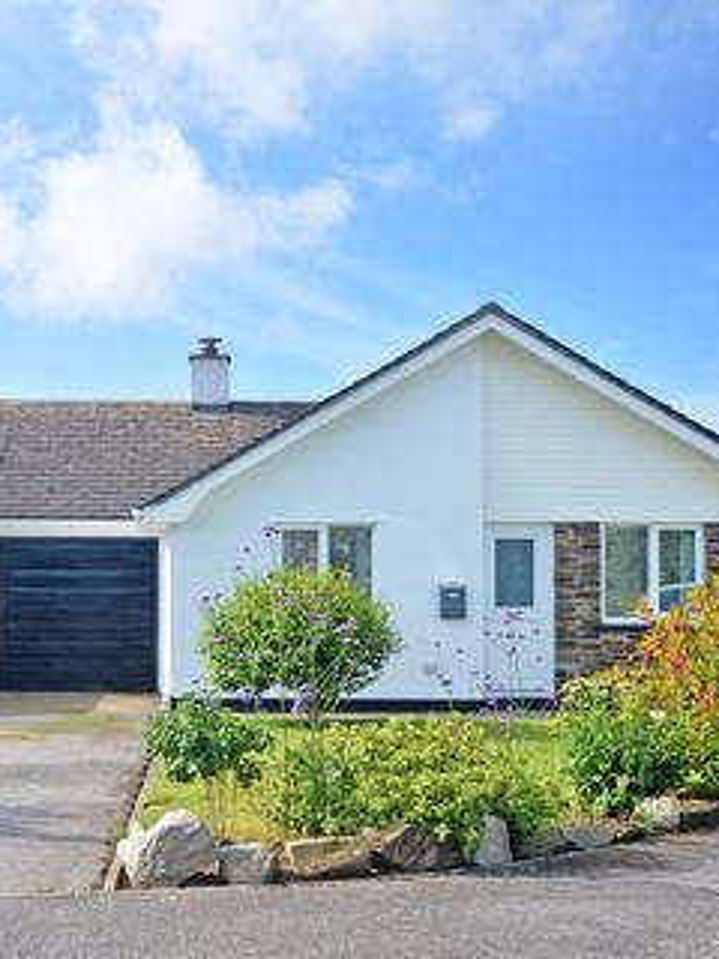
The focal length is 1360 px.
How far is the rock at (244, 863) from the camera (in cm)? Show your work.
Edge pixels: (218, 863), (278, 863)
Actual size ≈ 37.2 cm
Apparent size = 278 − 218 = 60 px
Depth = focal length × actual size ÷ apparent size = 1360 × 37.2 ÷ 60 = 843.2 cm
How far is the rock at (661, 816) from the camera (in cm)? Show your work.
Edge pixels: (633, 813), (682, 813)
Actual size ≈ 35.5 cm
Apparent size = 682 − 633 = 49 px
Depth = focal length × actual size ÷ apparent size = 1360 × 35.5 ÷ 49 = 985.3 cm
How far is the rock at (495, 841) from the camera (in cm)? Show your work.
Edge pixels: (490, 814), (490, 868)
Actual size ≈ 35.3 cm
Apparent size = 868 − 814 = 54 px
Depth = focal length × actual size ÷ apparent size = 1360 × 35.3 ÷ 54 = 889.0 cm
